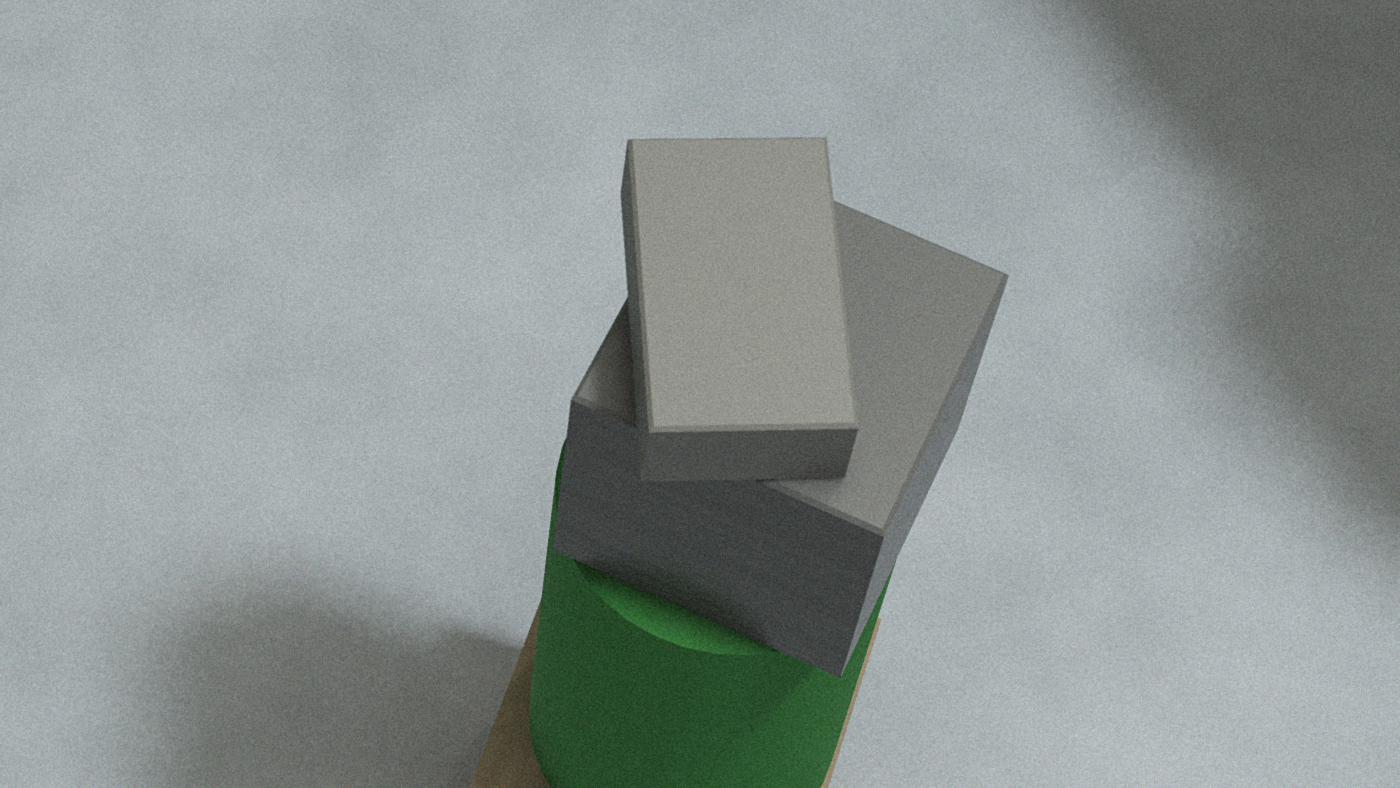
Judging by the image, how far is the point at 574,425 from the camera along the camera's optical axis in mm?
394

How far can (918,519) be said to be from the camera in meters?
0.571

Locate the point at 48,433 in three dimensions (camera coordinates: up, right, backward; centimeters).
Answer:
(-0.7, -11.2, -56.3)

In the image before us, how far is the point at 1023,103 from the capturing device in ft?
2.024

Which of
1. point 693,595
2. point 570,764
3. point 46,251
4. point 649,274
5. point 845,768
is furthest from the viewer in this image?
point 46,251

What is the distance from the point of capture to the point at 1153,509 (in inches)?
22.68

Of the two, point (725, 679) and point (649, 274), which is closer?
point (649, 274)

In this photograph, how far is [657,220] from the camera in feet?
1.270

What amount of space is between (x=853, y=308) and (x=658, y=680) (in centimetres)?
6.2

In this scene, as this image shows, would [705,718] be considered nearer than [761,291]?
No

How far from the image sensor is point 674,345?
14.92 inches

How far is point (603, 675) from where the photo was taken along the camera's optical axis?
17.27 inches

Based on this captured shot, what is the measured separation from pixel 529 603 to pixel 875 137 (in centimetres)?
11.7

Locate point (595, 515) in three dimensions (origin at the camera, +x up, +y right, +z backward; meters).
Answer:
(-0.015, -0.013, -0.411)

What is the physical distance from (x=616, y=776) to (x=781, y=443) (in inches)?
3.89

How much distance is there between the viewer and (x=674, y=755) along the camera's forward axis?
1.472 feet

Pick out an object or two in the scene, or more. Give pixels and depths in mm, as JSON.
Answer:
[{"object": "block", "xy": [736, 310], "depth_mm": 382}]

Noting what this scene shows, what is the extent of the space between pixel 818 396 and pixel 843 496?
0.015 metres
